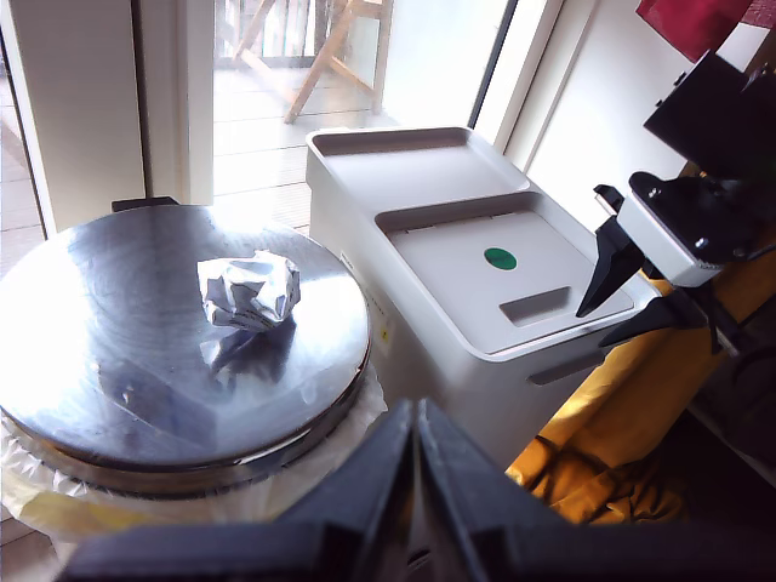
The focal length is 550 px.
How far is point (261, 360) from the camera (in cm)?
41.1
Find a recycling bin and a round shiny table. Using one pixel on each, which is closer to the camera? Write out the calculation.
Recycling bin: pixel (424, 352), depth ~ 50.3 cm
Round shiny table: pixel (110, 365), depth ~ 37.9 cm
Compare the depths: 37.9 < 50.3
Closer: round shiny table
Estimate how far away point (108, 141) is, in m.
0.594
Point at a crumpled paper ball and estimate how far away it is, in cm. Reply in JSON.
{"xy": [249, 290], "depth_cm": 40.7}
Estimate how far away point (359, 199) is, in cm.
58.0
